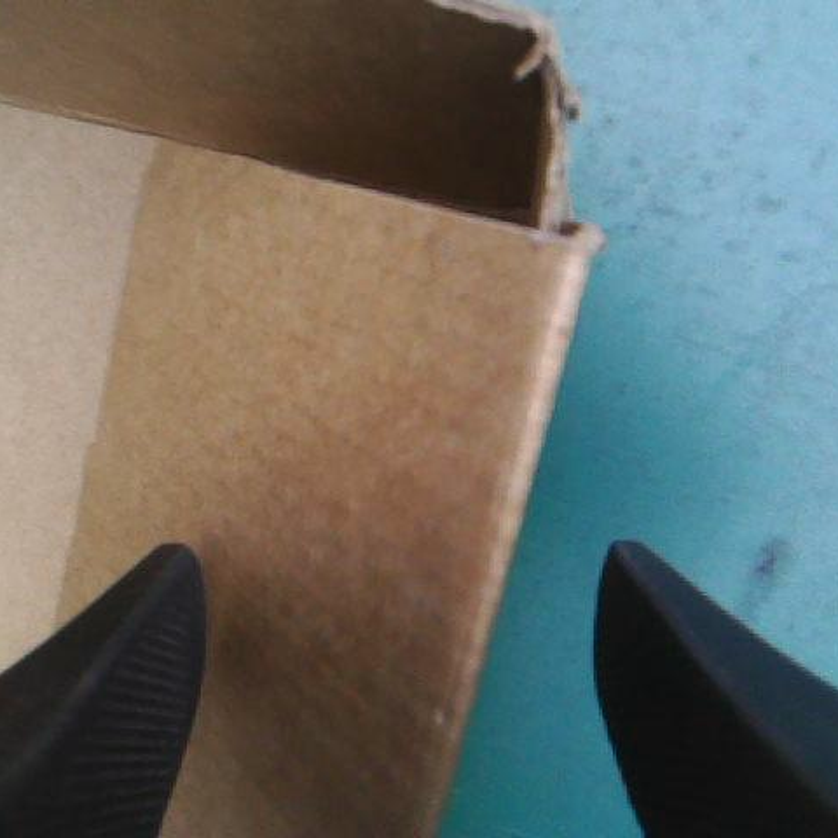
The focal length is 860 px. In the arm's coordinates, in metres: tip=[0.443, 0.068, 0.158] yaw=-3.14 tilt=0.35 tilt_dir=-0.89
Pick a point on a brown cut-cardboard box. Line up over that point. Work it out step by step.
Brown cut-cardboard box: at (336, 350)
Going straight down, the gripper lands at: (393, 605)
Gap right in the picture ≈ -0.007 m
Gap up in the picture ≈ 0.036 m
Picture right, in the arm's axes = (cos(yaw), sin(yaw)) = (cos(-3.14), sin(-3.14)) = (-1.000, -0.002)
Picture up, in the arm's axes = (-sin(yaw), cos(yaw)) = (0.002, -1.000)
Move = gap right × picture right + gap up × picture up = -0.007 × (-1.000, -0.002) + 0.036 × (0.002, -1.000) = (0.007, -0.036) m
Goal = tip + move = (0.443, 0.068) + (0.007, -0.036) = (0.450, 0.032) m
Distance to move = √(0.007² + (-0.036)²) = 0.037 m
Lined up before moving (within 0.02 m)? 0.037 ≥ 0.02, so no
